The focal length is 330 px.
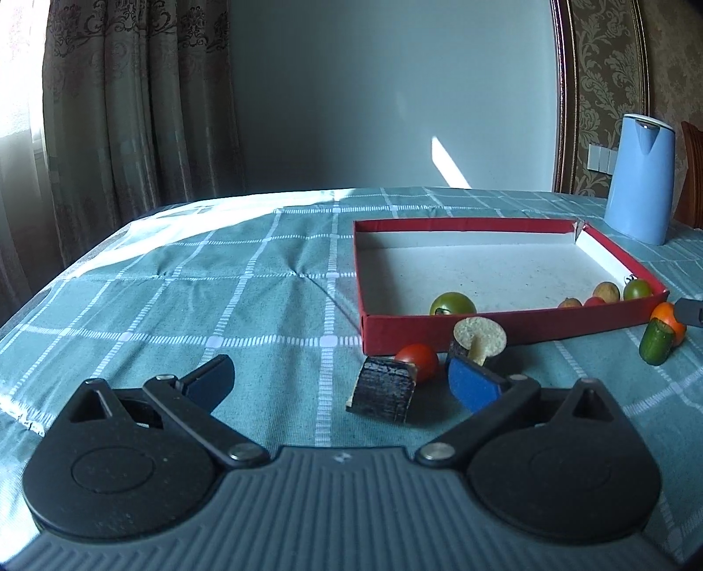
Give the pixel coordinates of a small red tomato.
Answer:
(418, 360)

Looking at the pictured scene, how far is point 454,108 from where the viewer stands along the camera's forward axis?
0.95 m

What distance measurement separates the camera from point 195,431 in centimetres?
6.5

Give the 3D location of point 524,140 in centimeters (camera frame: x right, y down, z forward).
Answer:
(61.9, -46.8, 91.8)

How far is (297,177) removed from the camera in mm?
1212

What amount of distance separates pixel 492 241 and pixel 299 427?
309 mm

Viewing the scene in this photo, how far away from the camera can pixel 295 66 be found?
1015mm

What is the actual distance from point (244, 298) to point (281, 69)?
1099mm

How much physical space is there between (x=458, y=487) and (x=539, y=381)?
172mm

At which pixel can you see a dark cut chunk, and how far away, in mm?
[385,389], 154 mm

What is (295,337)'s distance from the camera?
235 millimetres

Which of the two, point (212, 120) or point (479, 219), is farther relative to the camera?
point (212, 120)

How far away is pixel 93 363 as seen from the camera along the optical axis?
0.651 ft

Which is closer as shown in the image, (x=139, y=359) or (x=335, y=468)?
(x=335, y=468)

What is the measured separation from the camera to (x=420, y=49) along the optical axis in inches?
35.01

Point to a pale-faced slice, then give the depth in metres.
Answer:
[479,336], 0.181 metres

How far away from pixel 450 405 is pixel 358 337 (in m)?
0.09

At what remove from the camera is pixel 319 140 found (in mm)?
1127

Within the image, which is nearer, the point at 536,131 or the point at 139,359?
the point at 139,359

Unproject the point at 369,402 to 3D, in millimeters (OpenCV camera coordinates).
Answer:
(14, 62, 156)
